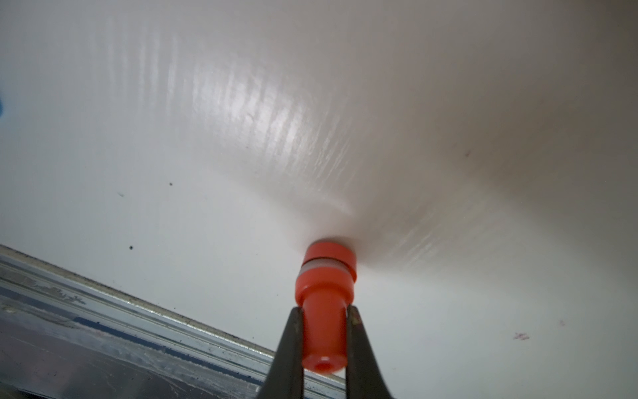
[request] the depth at the table seen at (x=172, y=138)?
[reply] 8.4 centimeters
[request] How far into the scene is the red stamp seen at (x=326, y=280), counting from the camera?
[reply] 9.2 centimeters
[request] From this vantage point, how far off is the point at (x=440, y=156)?
[reply] 7.8 centimeters
